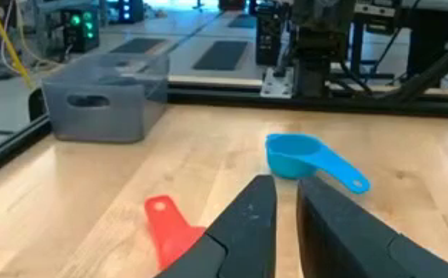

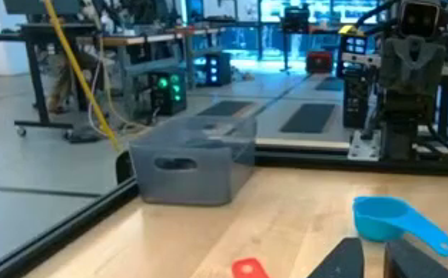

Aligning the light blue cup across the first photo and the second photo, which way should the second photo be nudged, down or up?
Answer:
Up
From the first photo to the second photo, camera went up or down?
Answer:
Up
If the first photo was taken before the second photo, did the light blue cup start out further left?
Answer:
Yes
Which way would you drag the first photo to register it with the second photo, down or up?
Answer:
Down
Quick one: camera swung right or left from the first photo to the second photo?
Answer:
Left
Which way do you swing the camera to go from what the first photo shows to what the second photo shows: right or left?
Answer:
Left
